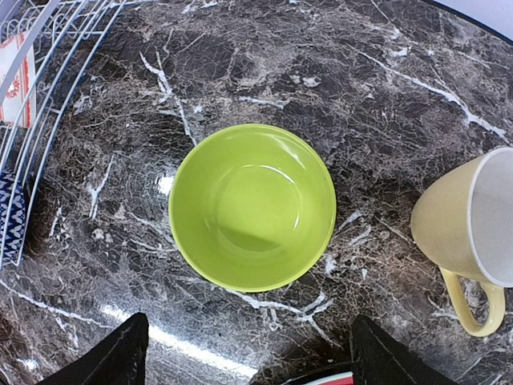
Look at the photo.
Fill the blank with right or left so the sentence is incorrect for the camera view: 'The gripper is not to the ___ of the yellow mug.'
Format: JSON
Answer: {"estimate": "left"}
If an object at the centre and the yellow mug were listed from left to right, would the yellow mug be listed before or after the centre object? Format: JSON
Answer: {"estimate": "after"}
